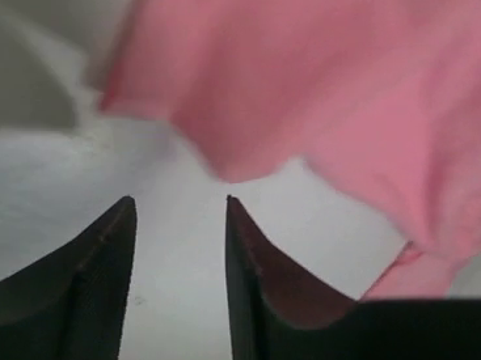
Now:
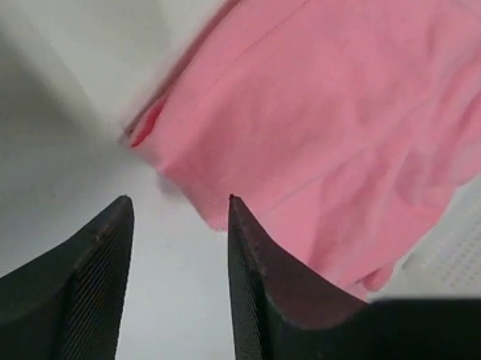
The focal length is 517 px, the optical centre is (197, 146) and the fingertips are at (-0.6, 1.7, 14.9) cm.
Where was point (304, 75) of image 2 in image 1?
out of view
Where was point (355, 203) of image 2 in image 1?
[475, 103]
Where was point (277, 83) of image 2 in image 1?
out of view
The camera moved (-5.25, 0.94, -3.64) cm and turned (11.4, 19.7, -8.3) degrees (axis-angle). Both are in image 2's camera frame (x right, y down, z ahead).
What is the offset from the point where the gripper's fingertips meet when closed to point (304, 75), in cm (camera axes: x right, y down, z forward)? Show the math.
In image 1: out of view, so can't triangulate
Estimated depth ≈ 18.2 cm
Right of the camera = (x - centre x) * depth / focal length = (304 - 197) * 18.2 / 517 = 3.8 cm
Down from the camera = (y - centre y) * depth / focal length = (75 - 146) * 18.2 / 517 = -2.5 cm
Offset = (right, down, depth) - fingertips = (3.8, -2.5, 18.2) - (-0.6, 1.7, 14.9) = (4.4, -4.2, 3.3) cm
Between the fingers? no
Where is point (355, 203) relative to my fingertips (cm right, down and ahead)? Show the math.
In image 1: (475, 103)
Lens distortion: small
Corrected for the turn = (475, 103) rotated by (-11.4, -19.7, 8.3) degrees = (272, 230)
Parallax in x = 272 - 355 = -83 px
Pixels from centre = 272 - 197 = 75 px
Depth = (focal length * move right - pixels from centre * move ahead) / parallax = (517 * (-5.25) - 75 * (-3.64)) / (-83) = (-2714.25 - (-273)) / (-83) = -2441.25 / (-83) = 29.4 cm
Right of the camera = (x - centre x) * depth / focal length = (355 - 197) * 29.4 / 517 = 9.0 cm
Down from the camera = (y - centre y) * depth / focal length = (203 - 146) * 29.4 / 517 = 3.2 cm
Offset = (right, down, depth) - fingertips = (9.0, 3.2, 29.4) - (-0.6, 1.7, 14.9) = (9.6, 1.5, 14.5) cm
Between the fingers? no
